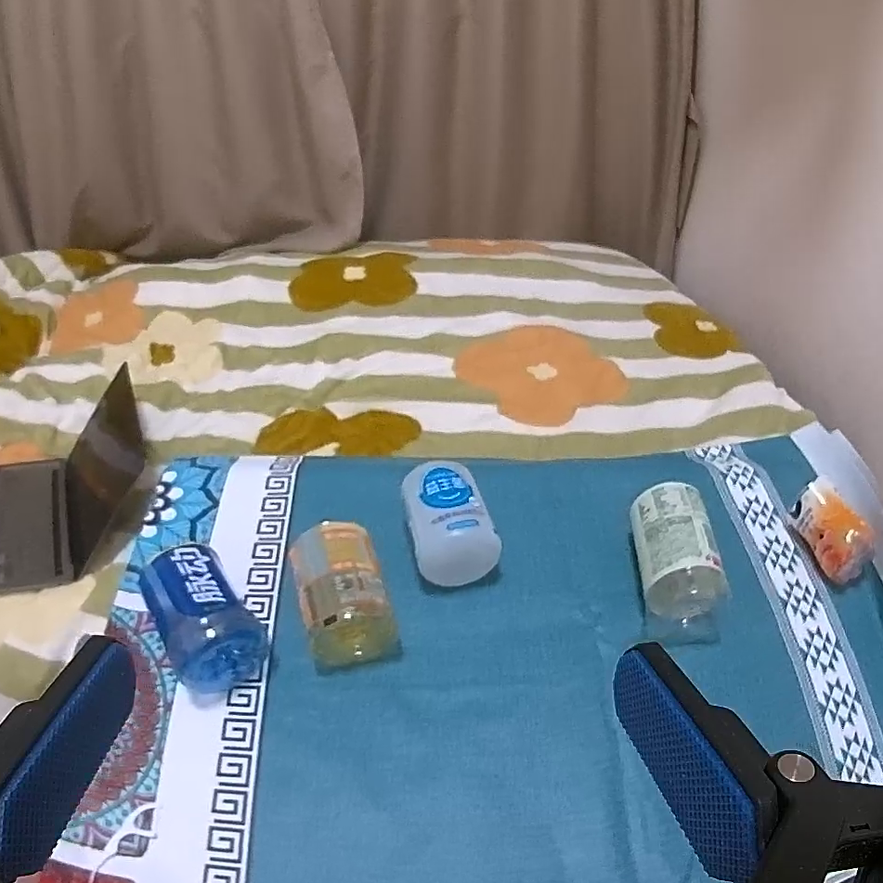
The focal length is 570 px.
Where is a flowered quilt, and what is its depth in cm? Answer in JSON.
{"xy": [335, 346], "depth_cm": 98.8}
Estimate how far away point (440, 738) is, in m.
0.329
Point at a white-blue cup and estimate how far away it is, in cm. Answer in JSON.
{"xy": [447, 525], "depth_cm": 37.9}
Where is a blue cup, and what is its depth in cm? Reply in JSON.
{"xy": [202, 616], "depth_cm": 32.6}
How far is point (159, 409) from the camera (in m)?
0.885
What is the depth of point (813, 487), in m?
0.395
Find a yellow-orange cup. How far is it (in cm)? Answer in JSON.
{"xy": [343, 606], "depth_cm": 33.7}
